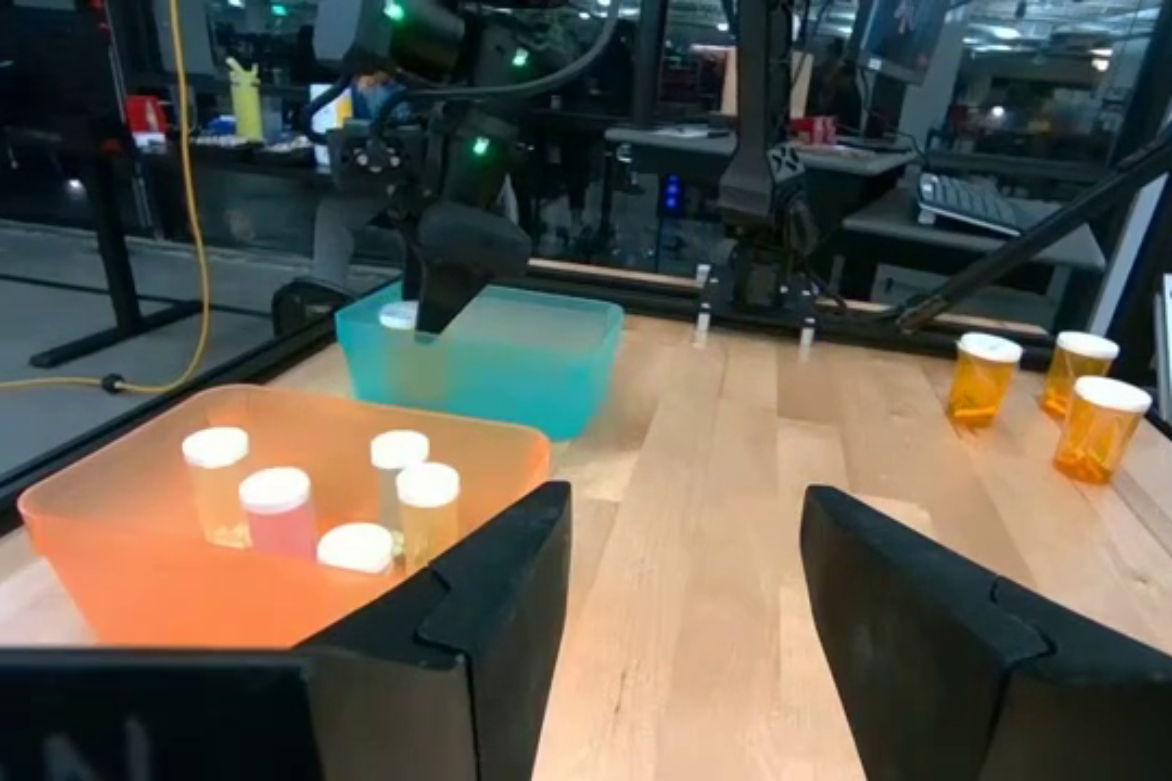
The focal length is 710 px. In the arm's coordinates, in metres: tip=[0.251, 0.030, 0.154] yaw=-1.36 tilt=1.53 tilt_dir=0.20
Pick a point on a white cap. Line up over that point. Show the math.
White cap: at (218, 445)
Going straight down, the gripper lands: below the image
Offset right in the image ≈ -0.187 m
Offset up in the image ≈ 0.195 m
Image right, in the arm's axes = (cos(yaw), sin(yaw)) = (cos(-1.36), sin(-1.36)) = (0.209, -0.978)
Image up, in the arm's axes = (-sin(yaw), cos(yaw)) = (0.978, 0.209)
Move = offset right · image right + offset up · image up = -0.187 · (0.209, -0.978) + 0.195 · (0.978, 0.209) = (0.152, 0.224) m
New position = tip + move = (0.251, 0.030) + (0.152, 0.224) = (0.403, 0.254) m
Distance to move = √(0.152² + 0.224²) = 0.271 m
Lined up before moving (within 0.02 m)? 0.271 ≥ 0.02, so no
